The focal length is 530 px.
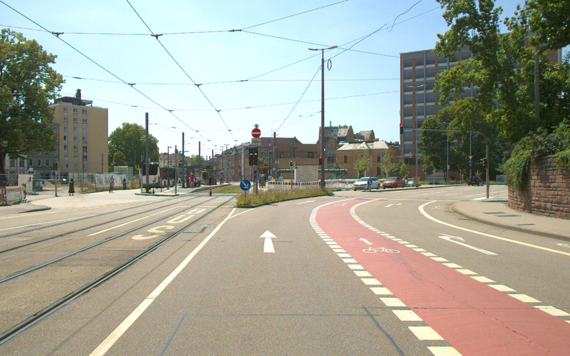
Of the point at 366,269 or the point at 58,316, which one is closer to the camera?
the point at 58,316

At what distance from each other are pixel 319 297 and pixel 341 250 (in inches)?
192

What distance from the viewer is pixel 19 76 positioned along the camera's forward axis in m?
72.3

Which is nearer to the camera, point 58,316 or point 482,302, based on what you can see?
point 58,316

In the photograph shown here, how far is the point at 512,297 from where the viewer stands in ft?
24.0

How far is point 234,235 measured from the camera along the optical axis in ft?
49.0

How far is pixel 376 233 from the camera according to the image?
15941 millimetres

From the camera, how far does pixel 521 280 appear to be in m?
8.57

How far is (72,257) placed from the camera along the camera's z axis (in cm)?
1092

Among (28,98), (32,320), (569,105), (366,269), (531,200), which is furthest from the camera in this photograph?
(28,98)

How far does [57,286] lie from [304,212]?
17744mm

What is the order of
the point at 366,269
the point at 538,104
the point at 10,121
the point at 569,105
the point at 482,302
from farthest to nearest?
the point at 10,121
the point at 569,105
the point at 538,104
the point at 366,269
the point at 482,302

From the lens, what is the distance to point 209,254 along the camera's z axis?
441 inches

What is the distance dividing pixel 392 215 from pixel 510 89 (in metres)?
17.0

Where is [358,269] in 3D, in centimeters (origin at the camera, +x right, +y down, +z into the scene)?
(132, 156, 945)

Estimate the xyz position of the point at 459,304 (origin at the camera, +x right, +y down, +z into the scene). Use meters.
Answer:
(2.24, 1.55, 6.83)

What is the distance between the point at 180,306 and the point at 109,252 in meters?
5.48

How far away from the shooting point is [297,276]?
8.63m

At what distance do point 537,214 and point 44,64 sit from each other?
226 feet

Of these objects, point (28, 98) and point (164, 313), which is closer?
point (164, 313)

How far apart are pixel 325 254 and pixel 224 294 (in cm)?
413

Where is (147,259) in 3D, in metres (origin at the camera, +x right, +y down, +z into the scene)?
(-2.76, 1.56, 10.61)

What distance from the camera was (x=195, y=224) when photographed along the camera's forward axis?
18236 mm
